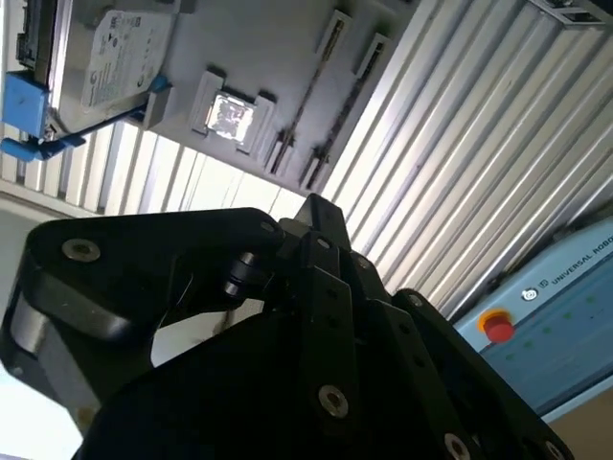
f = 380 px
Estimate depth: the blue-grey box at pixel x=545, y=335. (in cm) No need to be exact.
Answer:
The camera is 44cm from the blue-grey box at pixel x=545, y=335.
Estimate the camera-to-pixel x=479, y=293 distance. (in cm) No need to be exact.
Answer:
Depth: 44cm.
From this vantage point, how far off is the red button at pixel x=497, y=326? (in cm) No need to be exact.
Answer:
Depth: 41cm.
